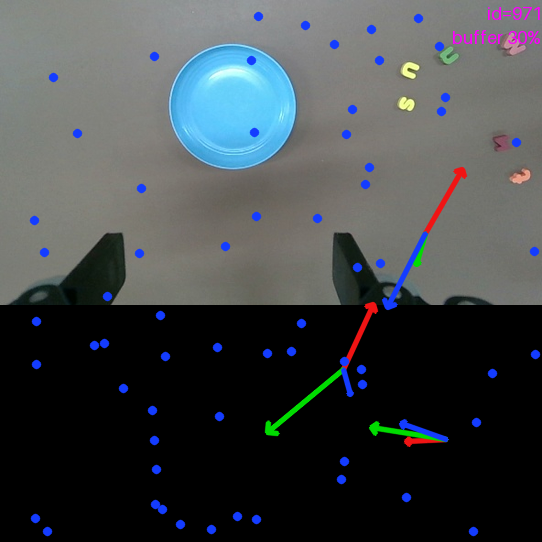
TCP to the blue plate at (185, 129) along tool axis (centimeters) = 40.3
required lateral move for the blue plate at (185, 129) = left
